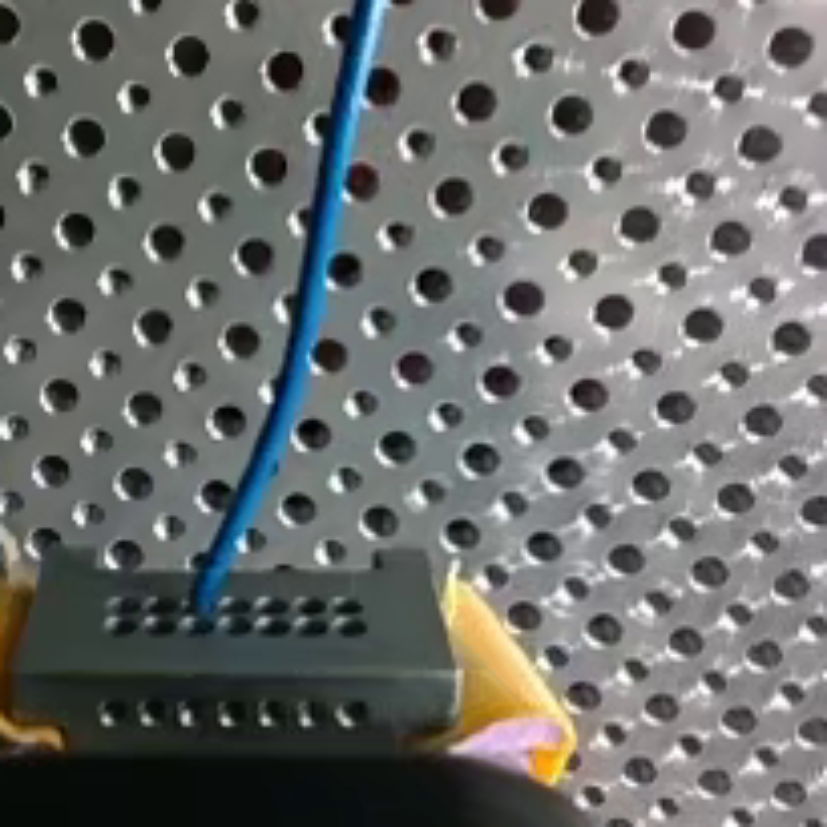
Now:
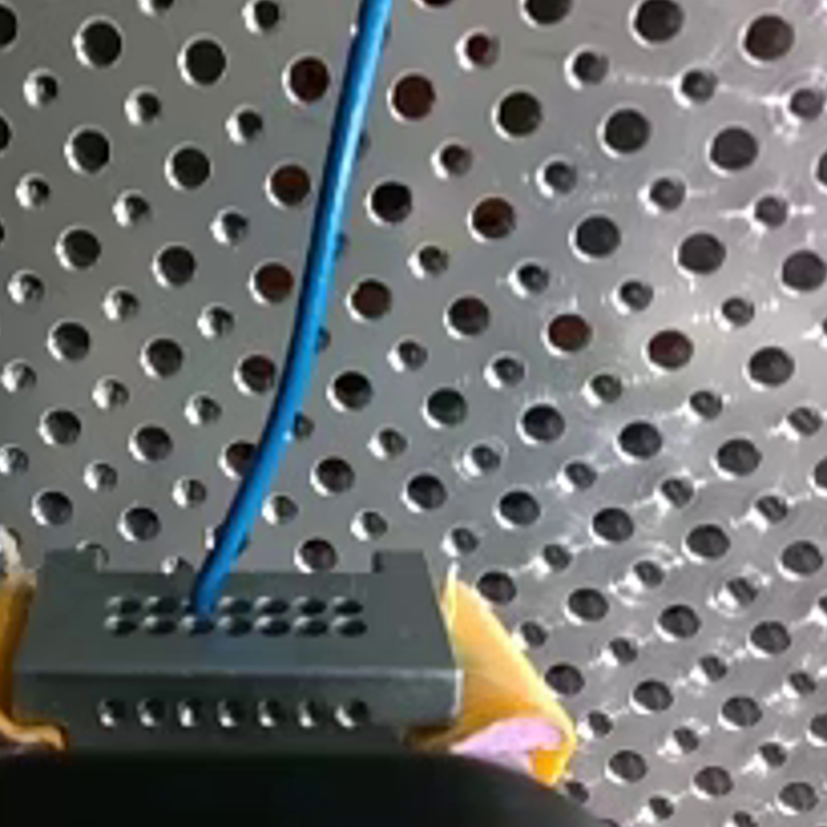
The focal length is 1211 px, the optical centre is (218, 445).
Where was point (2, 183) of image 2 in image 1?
[4, 168]
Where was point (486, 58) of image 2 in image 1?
[444, 52]
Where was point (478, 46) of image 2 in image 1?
[437, 41]
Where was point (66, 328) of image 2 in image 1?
[64, 304]
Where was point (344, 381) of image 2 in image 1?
[322, 347]
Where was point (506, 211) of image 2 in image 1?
[464, 190]
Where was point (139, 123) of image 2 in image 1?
[130, 111]
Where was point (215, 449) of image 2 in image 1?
[202, 413]
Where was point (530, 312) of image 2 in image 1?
[487, 282]
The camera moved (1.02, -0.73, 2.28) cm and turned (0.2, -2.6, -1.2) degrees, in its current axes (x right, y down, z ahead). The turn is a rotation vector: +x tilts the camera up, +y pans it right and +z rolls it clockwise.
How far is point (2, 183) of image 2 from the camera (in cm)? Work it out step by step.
Match in image 1: (4, 168)
Lens distortion: small
Without the rotation = (4, 168) rotated by (-0.2, 2.6, 1.2) degrees = (66, 171)
Disparity in x = 66 - 2 = 64 px
Pixels from centre = 66 - 218 = -152 px
Depth = (focal length * move right - pixels from centre * move ahead) / disparity = (1211 * 1.02 - (-152) * 2.28) / 64 = (1235.22 - (-346.56)) / 64 = 1581.78 / 64 = 24.7 cm
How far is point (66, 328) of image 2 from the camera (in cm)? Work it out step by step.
Match in image 1: (64, 304)
Lens distortion: small
Without the rotation = (64, 304) rotated by (-0.2, 2.6, 1.2) degrees = (123, 306)
Disparity in x = 123 - 66 = 57 px
Pixels from centre = 123 - 218 = -95 px
Depth = (focal length * move right - pixels from centre * move ahead) / disparity = (1211 * 1.02 - (-95) * 2.28) / 57 = (1235.22 - (-216.6)) / 57 = 1451.82 / 57 = 25.5 cm
